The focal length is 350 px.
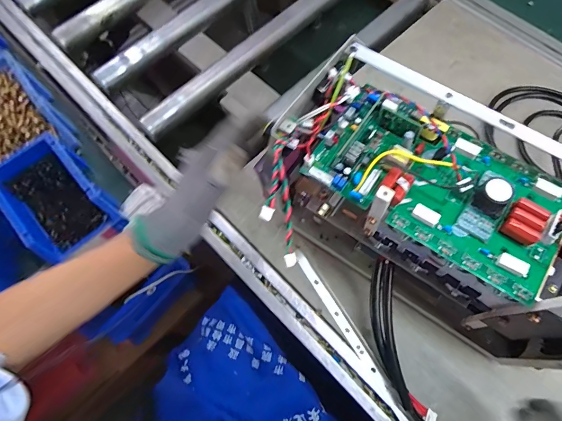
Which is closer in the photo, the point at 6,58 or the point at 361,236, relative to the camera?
the point at 361,236

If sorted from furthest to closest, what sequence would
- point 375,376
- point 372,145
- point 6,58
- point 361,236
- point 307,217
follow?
point 6,58, point 307,217, point 375,376, point 361,236, point 372,145

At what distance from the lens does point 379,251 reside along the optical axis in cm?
38.0

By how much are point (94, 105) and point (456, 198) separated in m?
0.622

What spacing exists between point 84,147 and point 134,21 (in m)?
0.721

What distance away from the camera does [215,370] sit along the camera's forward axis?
542 mm

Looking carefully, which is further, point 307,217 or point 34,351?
point 307,217

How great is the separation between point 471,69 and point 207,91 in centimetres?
48.1

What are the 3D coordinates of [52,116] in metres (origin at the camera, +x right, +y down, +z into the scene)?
(-0.325, -0.135, 0.538)

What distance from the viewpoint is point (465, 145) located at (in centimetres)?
31.7

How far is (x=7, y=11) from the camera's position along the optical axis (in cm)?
76.4

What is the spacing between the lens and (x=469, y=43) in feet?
1.989

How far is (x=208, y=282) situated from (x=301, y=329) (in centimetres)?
42.1

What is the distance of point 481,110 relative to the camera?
0.292m

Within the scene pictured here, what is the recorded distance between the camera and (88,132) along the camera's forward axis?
1.968 feet

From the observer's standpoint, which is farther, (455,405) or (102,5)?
(102,5)

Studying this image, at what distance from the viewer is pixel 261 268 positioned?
0.513 meters

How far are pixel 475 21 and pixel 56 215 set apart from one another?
0.763 meters

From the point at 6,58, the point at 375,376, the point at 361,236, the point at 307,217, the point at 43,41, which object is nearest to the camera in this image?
the point at 361,236

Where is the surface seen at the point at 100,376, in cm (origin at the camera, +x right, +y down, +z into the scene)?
(-39.4, 36.6, 81.6)

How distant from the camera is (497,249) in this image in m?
0.284

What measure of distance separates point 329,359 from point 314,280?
104mm

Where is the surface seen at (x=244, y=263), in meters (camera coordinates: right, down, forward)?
(-0.052, 0.077, 0.518)
